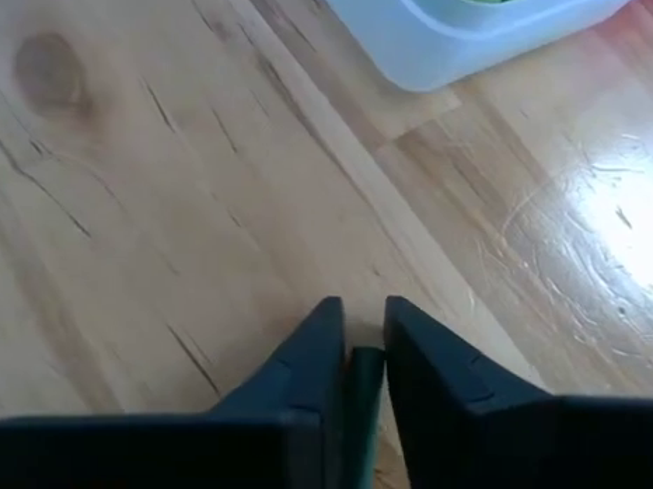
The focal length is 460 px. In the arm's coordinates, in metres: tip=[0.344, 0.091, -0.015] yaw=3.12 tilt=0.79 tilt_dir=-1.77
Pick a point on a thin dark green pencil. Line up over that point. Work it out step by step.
Thin dark green pencil: at (363, 384)
Going straight down, the gripper lands at: (355, 320)
Offset right in the picture: about -0.001 m
Offset up in the picture: about -0.016 m
Picture right, in the arm's axes = (cos(yaw), sin(yaw)) = (cos(3.12), sin(3.12)) = (-1.000, 0.022)
Picture up, in the arm's axes = (-sin(yaw), cos(yaw)) = (-0.022, -1.000)
Move = offset right * picture right + offset up * picture up = -0.001 * (-1.000, 0.022) + (-0.016) * (-0.022, -1.000) = (0.001, 0.016) m
Target = tip + move = (0.344, 0.091) + (0.001, 0.016) = (0.345, 0.107) m
Length of the move = sqrt(0.001^2 + 0.016^2) = 0.016 m
Lined up to begin with (within 0.02 m)? 0.016 < 0.02, so yes
